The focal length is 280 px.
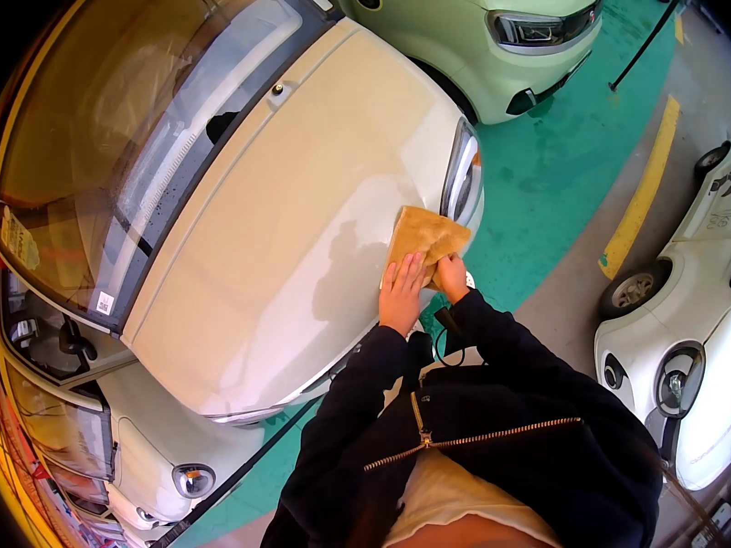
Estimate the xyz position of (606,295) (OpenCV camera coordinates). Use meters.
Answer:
(1.203, 0.084, 1.018)

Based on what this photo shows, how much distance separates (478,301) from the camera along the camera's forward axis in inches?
18.61

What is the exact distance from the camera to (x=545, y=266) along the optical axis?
1193 millimetres

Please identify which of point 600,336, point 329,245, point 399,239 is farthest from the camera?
point 600,336

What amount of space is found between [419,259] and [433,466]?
1.357 feet

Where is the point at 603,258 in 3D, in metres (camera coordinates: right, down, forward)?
(1.243, -0.109, 1.087)

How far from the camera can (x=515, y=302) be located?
4.078 ft

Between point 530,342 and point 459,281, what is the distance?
0.178m

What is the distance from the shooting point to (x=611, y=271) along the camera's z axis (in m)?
1.074

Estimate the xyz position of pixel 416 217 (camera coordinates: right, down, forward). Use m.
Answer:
(0.094, -0.107, 0.517)

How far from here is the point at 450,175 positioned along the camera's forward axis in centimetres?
51.3

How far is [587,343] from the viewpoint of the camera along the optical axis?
1.051 metres

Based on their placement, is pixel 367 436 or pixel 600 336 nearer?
pixel 367 436

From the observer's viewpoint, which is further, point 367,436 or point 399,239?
point 399,239

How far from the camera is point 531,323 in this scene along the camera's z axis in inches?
48.98

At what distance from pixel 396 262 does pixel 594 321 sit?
1.208 m

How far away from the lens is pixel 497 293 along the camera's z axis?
1.264 meters

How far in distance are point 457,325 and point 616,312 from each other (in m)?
1.059

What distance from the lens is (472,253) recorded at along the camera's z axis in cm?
132.2

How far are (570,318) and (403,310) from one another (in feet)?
3.754

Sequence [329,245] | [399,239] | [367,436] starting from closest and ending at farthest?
[367,436] → [399,239] → [329,245]

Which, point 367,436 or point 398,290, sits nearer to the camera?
point 367,436

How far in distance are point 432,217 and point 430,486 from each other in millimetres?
449
